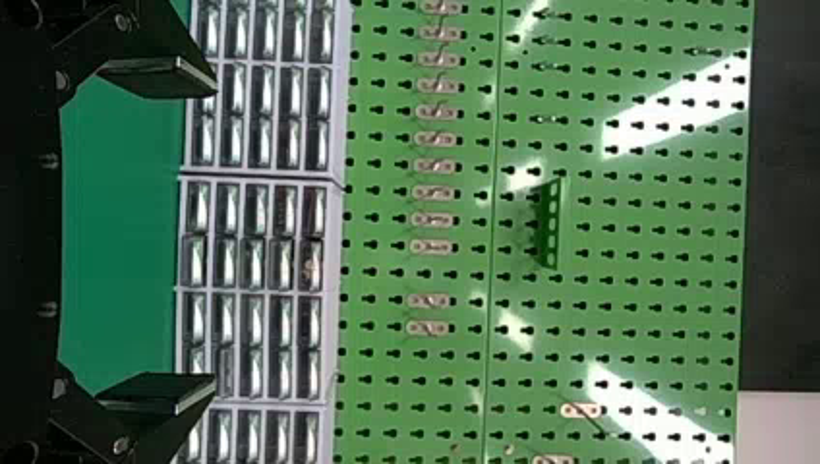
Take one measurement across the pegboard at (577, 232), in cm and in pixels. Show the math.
True size ~ 75.7 cm
Edge pixels: (347, 224), (742, 239)
Apparent size = sqrt((742 - 347)**2 + (239 - 224)**2) = 395 px
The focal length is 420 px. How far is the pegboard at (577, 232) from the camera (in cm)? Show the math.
Distance = focal length * true size / apparent size = 420 * 75.7 / 395 = 80.5 cm
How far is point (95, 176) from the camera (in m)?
0.46
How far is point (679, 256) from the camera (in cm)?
79.6
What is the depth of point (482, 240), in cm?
77.9
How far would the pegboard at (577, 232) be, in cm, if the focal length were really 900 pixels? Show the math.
Distance = focal length * true size / apparent size = 900 * 75.7 / 395 = 172.5 cm
